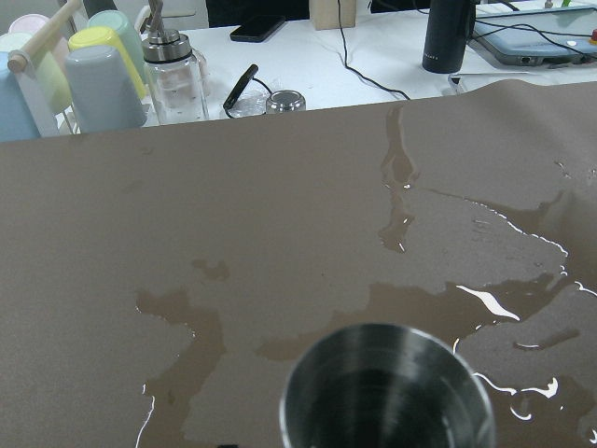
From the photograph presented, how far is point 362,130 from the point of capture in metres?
0.425

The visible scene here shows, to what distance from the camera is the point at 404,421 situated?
0.119 m

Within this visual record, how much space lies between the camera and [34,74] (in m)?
0.435

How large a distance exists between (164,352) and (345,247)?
0.442ft

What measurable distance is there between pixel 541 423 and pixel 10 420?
26.3 cm

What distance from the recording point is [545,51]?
76.3 cm

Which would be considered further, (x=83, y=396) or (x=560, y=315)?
(x=560, y=315)

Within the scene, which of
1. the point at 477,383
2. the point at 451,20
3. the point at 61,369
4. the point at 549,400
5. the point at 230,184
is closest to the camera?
the point at 477,383

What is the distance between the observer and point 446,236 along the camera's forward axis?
0.306 m

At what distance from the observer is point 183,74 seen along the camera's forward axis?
469 mm

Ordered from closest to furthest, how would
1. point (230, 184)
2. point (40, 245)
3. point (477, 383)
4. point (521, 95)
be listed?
point (477, 383) < point (40, 245) < point (230, 184) < point (521, 95)

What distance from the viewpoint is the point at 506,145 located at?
39.3 cm

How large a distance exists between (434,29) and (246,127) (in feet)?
1.576

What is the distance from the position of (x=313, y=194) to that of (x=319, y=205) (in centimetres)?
1.5

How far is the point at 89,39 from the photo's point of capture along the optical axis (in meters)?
0.496

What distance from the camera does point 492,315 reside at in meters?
0.254

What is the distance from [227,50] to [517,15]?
62.2 cm

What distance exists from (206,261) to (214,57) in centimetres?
69.9

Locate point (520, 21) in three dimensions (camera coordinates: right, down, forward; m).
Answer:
(0.457, -0.421, 0.889)

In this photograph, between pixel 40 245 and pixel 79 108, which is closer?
pixel 40 245

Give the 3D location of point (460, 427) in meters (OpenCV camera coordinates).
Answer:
(0.038, 0.048, 0.103)

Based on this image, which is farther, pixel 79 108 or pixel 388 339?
pixel 79 108

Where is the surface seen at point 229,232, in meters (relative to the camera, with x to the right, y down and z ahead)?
(-0.052, 0.005, 0.319)
